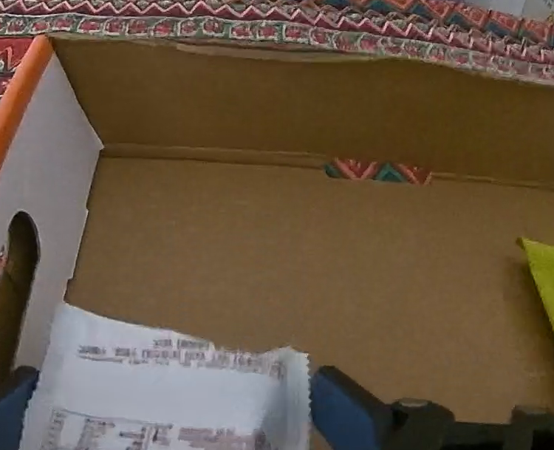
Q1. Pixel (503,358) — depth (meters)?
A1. 0.221 m

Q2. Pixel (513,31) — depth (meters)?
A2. 0.441 m

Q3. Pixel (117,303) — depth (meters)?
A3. 0.213 m

